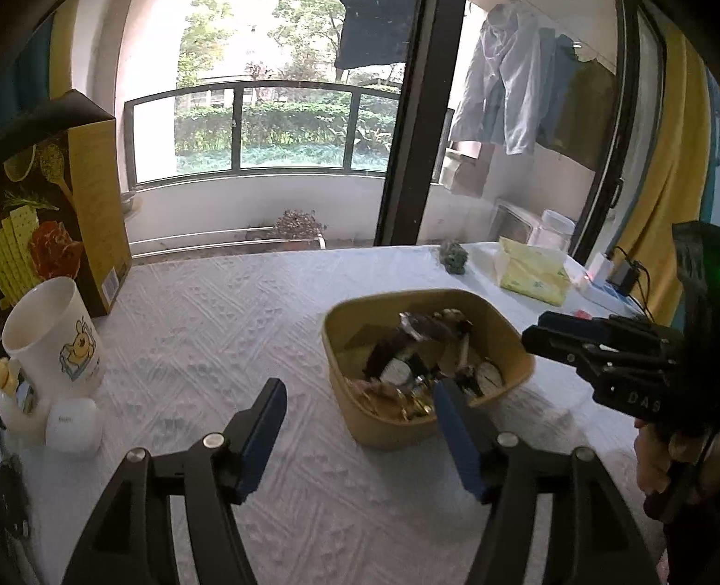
Prompt: Give me the range from the camera to the point at (559, 434). Measure in m. Reply in plain English.
Response: The depth is 0.196 m.

Prompt: Is the point at (337, 481) or is the point at (380, 378) the farther one from the camera? Reply in plain English.
Response: The point at (380, 378) is further away.

Prompt: So is the point at (331, 185) further from the camera than 3 m, would you say? Reply YES or NO.
Response: NO

